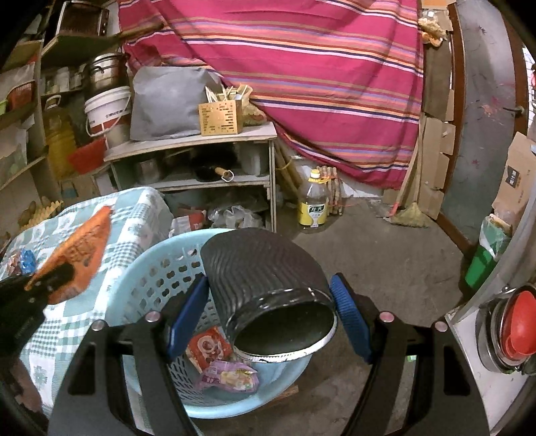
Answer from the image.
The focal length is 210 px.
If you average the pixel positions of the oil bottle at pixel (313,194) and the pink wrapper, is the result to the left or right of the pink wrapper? Right.
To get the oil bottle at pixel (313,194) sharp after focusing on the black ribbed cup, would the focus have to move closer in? No.
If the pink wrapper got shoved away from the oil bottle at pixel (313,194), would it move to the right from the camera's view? No.
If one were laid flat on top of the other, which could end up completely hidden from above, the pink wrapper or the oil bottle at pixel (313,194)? The pink wrapper.
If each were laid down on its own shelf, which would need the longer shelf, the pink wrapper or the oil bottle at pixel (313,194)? The oil bottle.
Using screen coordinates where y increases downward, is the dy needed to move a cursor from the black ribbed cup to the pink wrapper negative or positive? Positive.
